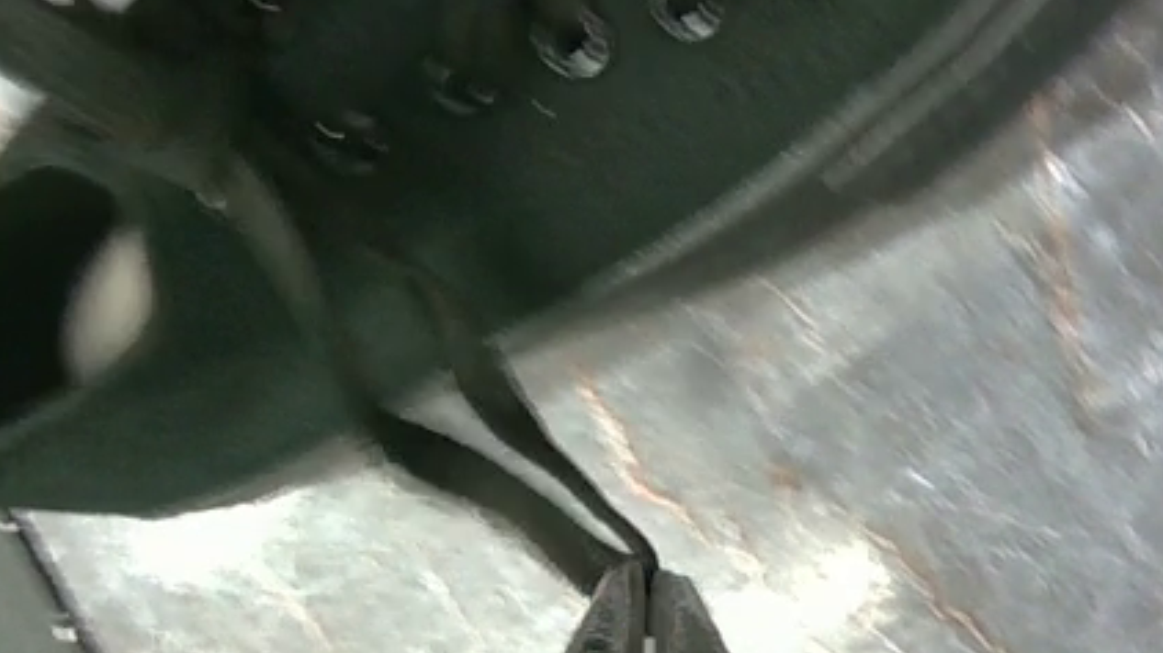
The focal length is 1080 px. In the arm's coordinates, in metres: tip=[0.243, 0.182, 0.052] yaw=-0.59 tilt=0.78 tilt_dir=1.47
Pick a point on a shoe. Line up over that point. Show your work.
Shoe: at (478, 95)
Where the gripper would land: (755, 531)
Gap right in the picture ~ -0.023 m
Gap up in the picture ~ 0.068 m
Picture right, in the arm's axes = (cos(yaw), sin(yaw)) = (cos(-0.59), sin(-0.59)) = (0.831, -0.556)
Picture up, in the arm's axes = (-sin(yaw), cos(yaw)) = (0.556, 0.831)
Move = gap right * picture right + gap up * picture up = -0.023 * (0.831, -0.556) + 0.068 * (0.556, 0.831) = (0.019, 0.069) m
Target = tip + move = (0.243, 0.182) + (0.019, 0.069) = (0.262, 0.251) m
Distance to move = sqrt(0.019**2 + 0.069**2) = 0.072 m
Lined up before the move (within 0.02 m)? 0.072 >= 0.02, so no
